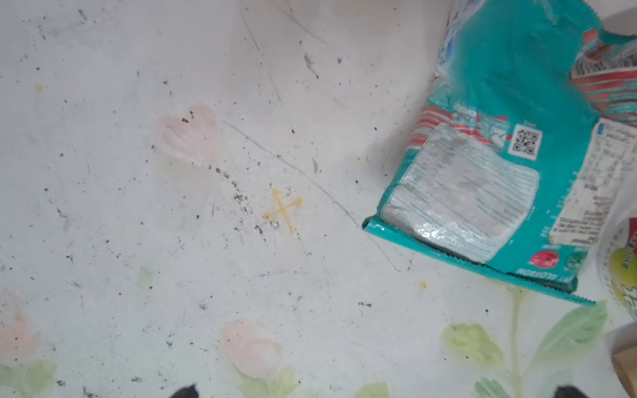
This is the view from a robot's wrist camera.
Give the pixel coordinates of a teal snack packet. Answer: (510, 124)
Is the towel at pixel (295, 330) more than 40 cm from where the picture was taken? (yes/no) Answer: not in frame
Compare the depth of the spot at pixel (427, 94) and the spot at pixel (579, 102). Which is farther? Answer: spot at pixel (427, 94)
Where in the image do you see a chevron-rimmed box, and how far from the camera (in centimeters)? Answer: not visible
